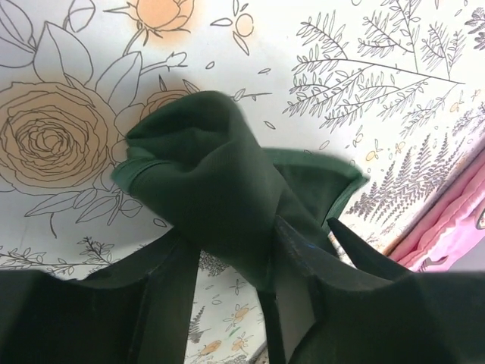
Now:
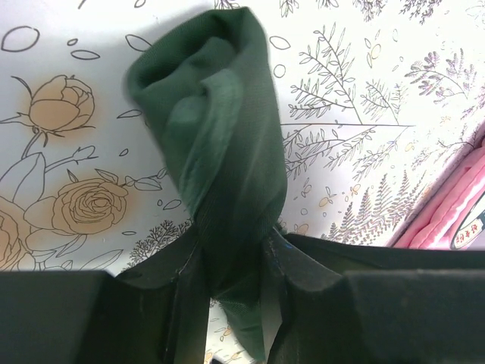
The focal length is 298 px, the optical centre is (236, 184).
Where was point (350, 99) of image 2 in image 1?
[412, 42]
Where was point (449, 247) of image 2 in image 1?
[474, 227]
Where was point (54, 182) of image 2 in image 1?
[145, 87]
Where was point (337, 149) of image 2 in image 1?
[391, 98]
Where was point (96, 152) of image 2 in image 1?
[187, 60]
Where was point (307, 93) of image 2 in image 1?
[376, 28]
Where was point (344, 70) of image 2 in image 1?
[413, 6]
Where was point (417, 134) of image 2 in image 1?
[464, 94]
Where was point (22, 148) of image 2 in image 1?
[125, 43]
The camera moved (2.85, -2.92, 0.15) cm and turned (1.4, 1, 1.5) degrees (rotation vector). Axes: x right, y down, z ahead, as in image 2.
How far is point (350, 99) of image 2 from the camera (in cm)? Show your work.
In image 1: (412, 42)
Lens distortion: small
With the camera's turn undone = (412, 42) rotated by (-1.4, -1, -1.5) degrees = (400, 48)
Disparity in y = 48 − 99 = -51 px
Pixels from centre = 48 − 184 = -136 px
Depth = (focal length × move down − pixels from centre × move ahead) / disparity = (298 × (-2.92) − (-136) × 0.15) / (-51) = (-870.16 − (-20.4)) / (-51) = -849.76 / (-51) = 16.7 cm
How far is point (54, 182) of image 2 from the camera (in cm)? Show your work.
In image 1: (145, 87)
Lens distortion: small
With the camera's turn undone = (145, 87) rotated by (-1.4, -1, -1.5) degrees = (138, 97)
Disparity in y = 97 − 182 = -85 px
Pixels from centre = 97 − 184 = -87 px
Depth = (focal length × move down − pixels from centre × move ahead) / disparity = (298 × (-2.92) − (-87) × 0.15) / (-85) = (-870.16 − (-13.05)) / (-85) = -857.11 / (-85) = 10.1 cm
